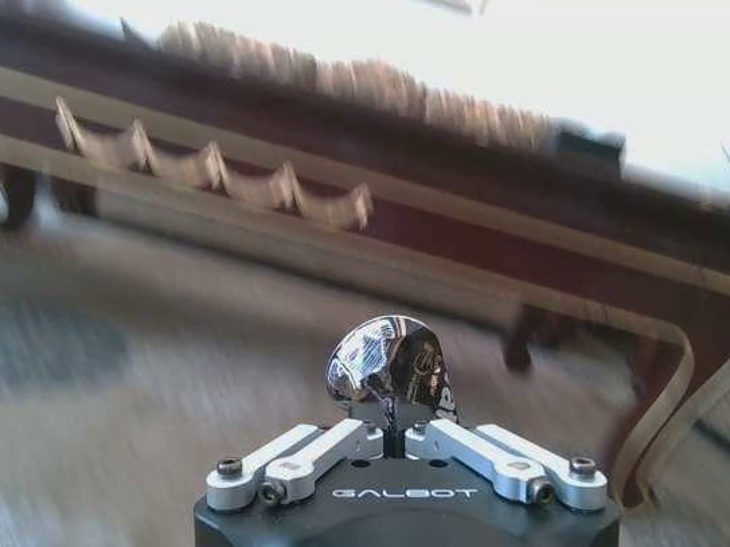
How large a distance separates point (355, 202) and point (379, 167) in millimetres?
60

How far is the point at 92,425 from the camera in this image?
68.9 centimetres

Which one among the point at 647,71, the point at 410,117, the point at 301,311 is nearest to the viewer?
the point at 410,117

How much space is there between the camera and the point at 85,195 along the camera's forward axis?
75.70 inches

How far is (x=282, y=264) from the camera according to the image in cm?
194.4

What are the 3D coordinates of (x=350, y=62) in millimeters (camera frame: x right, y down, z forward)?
(-70, -982, 2483)

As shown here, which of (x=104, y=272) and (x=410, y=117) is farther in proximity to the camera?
(x=104, y=272)

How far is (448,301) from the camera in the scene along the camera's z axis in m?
1.941

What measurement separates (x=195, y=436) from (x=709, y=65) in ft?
10.002

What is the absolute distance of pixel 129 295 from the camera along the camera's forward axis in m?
1.277

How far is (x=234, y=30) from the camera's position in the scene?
2.447 meters

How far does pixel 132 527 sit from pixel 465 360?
1.120 metres

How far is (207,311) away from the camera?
1323 mm

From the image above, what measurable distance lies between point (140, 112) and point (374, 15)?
2256mm

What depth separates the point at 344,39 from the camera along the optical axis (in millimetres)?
2715

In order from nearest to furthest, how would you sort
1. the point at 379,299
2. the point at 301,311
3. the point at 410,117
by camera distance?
the point at 410,117
the point at 301,311
the point at 379,299

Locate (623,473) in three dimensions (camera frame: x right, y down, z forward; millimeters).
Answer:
(411, 320, 826)

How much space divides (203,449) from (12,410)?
251 mm

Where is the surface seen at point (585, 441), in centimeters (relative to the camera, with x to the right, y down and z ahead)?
(47.6, 36.3, 112.4)

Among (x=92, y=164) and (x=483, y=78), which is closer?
(x=92, y=164)

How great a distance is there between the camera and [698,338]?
0.784 meters

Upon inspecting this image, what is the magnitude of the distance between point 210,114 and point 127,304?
2.095 ft

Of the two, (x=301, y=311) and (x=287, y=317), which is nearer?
(x=287, y=317)
